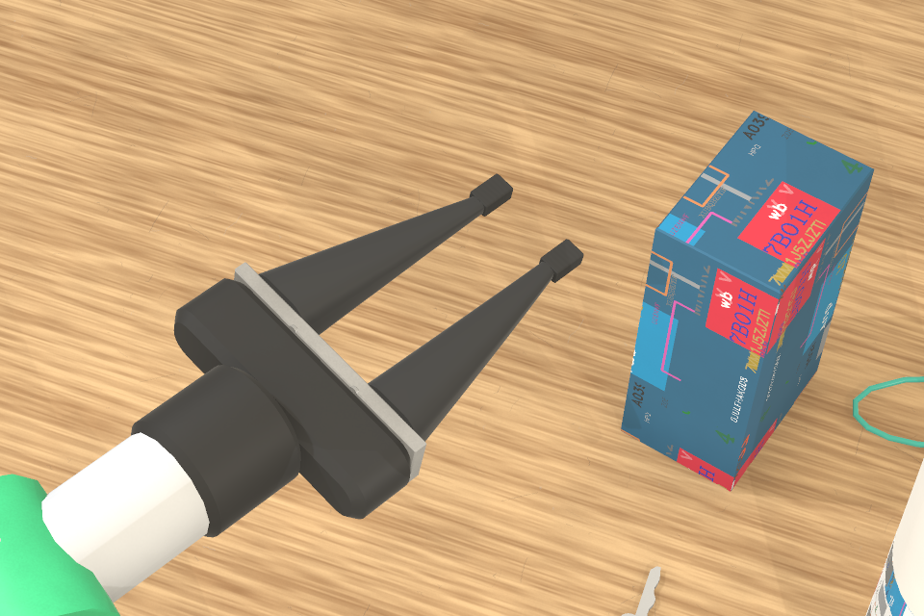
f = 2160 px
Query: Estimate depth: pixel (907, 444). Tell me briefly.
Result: Pixel (907, 444) is at a depth of 107.7cm.
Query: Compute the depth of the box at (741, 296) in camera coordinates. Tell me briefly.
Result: The camera depth at the box at (741, 296) is 95.2cm.
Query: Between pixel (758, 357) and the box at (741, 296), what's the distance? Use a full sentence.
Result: The segment joining pixel (758, 357) and the box at (741, 296) has a length of 3.6cm.
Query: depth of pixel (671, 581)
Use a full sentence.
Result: Relative to the camera, pixel (671, 581) sits at a depth of 102.3cm.
